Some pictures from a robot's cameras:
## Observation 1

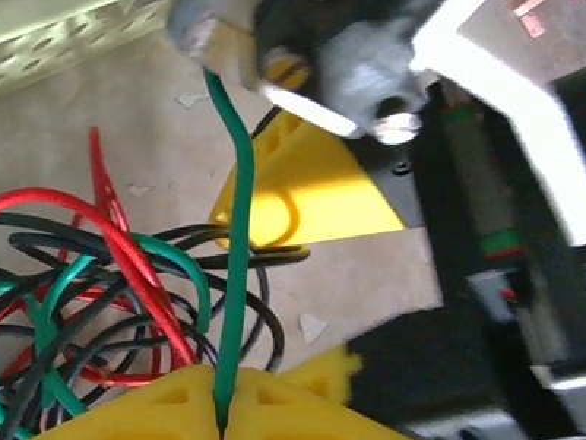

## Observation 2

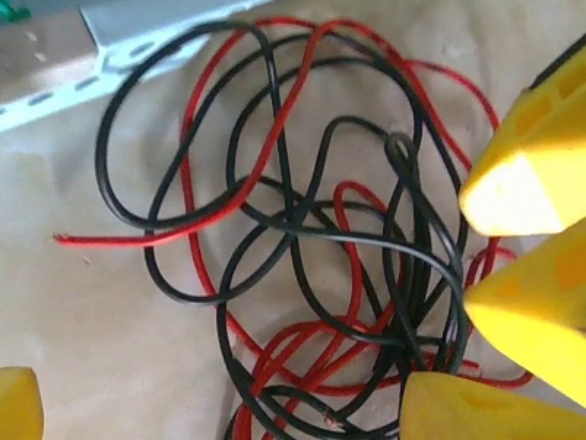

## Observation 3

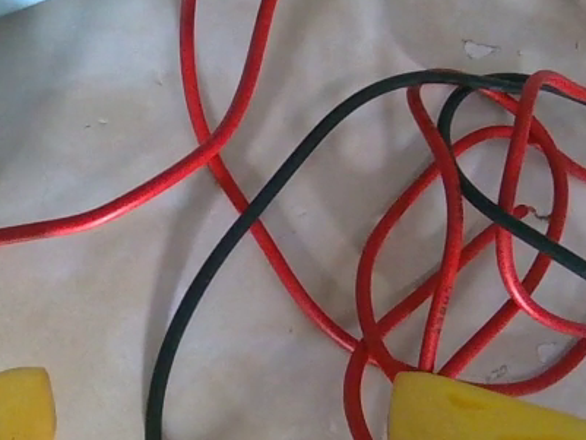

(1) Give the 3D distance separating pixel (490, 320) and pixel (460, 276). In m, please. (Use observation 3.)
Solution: 0.012 meters
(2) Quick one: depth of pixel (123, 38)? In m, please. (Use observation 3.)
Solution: 0.123 meters
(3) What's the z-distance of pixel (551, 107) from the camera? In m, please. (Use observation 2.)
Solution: 0.146 meters
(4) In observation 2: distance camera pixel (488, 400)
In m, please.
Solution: 0.084 meters
